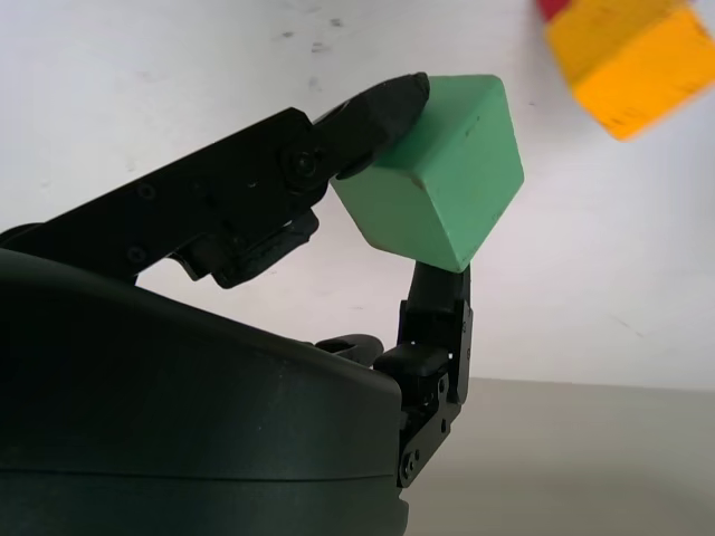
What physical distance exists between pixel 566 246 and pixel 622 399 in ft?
1.631

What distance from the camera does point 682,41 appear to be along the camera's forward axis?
0.167 meters

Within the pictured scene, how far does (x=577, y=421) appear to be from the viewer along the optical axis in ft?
2.504

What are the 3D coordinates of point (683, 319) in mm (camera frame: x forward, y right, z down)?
(575, 418, 67)

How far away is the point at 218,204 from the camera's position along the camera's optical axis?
80 millimetres

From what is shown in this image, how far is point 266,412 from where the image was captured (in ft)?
0.214

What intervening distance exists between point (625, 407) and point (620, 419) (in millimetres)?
24

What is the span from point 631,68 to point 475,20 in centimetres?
12.2

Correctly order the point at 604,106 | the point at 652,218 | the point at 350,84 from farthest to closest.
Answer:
the point at 652,218 > the point at 350,84 > the point at 604,106

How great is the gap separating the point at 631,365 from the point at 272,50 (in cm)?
70.7

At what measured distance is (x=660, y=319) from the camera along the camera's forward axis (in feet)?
1.890

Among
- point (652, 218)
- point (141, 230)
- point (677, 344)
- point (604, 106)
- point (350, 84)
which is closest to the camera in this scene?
point (141, 230)

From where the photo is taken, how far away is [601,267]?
0.480 meters

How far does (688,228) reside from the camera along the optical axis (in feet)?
1.389

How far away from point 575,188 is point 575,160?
3.4cm

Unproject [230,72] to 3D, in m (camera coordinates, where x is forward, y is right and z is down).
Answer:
(0.291, -0.091, -0.132)

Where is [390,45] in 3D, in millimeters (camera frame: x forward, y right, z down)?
(277, 15, -142)

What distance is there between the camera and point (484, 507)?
0.717 m

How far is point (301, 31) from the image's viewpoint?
270 mm

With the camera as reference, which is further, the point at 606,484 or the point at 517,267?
the point at 606,484

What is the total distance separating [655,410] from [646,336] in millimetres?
273

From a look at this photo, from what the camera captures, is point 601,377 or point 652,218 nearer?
point 652,218

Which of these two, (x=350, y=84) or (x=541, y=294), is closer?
(x=350, y=84)
